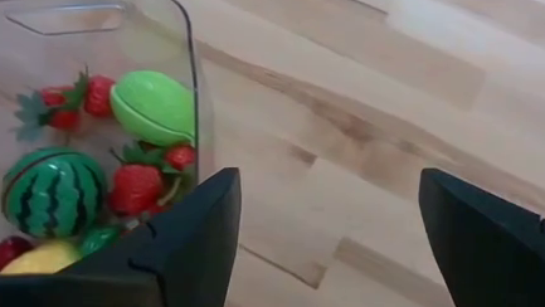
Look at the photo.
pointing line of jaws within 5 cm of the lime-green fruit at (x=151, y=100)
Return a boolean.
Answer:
false
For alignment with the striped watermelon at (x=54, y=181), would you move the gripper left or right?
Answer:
left
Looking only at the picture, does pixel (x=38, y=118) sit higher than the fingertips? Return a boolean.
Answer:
true
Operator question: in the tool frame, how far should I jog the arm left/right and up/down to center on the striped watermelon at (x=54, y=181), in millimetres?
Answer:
left by 169 mm, down by 76 mm
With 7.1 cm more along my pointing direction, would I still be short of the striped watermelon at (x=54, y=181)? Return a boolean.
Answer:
true
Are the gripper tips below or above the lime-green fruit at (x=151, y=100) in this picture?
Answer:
below
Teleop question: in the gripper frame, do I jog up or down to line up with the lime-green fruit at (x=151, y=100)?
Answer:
down
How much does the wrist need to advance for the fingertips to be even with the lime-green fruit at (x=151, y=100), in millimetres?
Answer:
179 mm
